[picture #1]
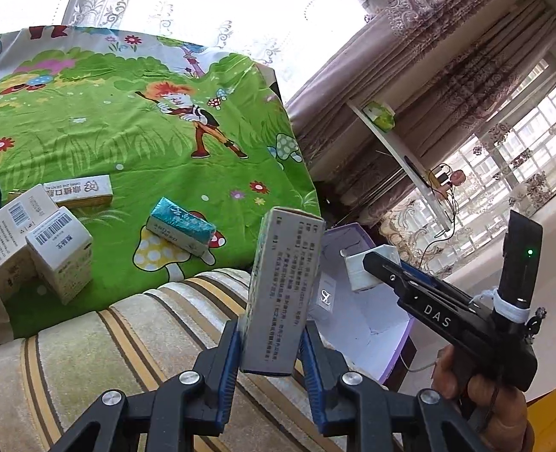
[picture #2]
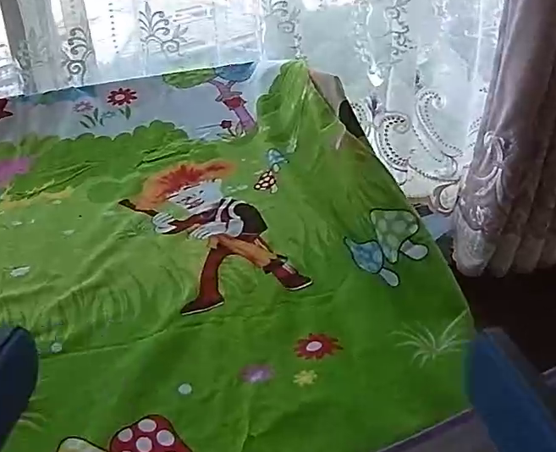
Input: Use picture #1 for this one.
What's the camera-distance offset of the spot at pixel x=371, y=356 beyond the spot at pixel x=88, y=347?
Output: Looks like 32.6cm.
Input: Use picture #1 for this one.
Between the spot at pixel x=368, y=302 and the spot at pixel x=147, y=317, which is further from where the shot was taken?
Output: The spot at pixel x=368, y=302, I'd say.
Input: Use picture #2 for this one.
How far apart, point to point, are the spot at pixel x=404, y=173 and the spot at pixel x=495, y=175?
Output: That's roughly 21.1cm.
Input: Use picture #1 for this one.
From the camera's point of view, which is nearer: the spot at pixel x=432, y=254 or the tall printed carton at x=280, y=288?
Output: That would be the tall printed carton at x=280, y=288.
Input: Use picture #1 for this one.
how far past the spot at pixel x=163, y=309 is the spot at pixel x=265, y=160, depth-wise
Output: It's 30.1cm farther away.
